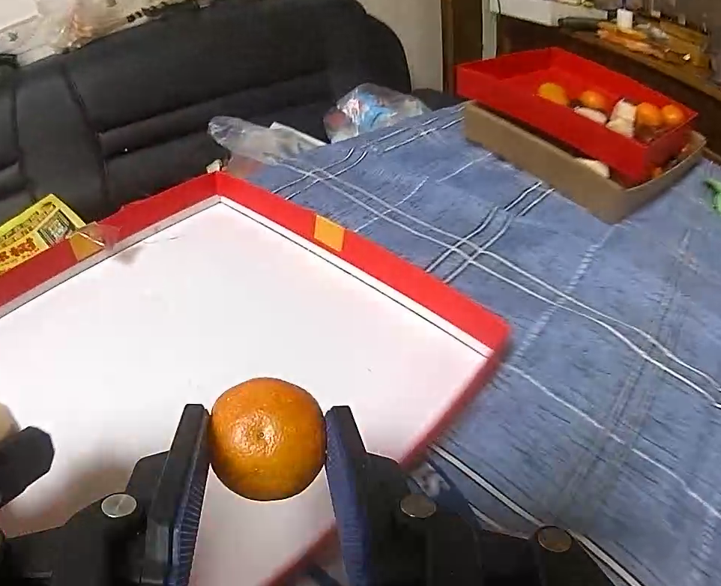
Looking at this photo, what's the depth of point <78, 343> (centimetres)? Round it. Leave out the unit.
24
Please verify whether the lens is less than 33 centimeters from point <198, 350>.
yes
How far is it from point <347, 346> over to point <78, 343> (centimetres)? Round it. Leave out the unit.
16
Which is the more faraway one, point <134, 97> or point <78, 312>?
point <134, 97>
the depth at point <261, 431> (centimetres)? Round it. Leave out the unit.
10
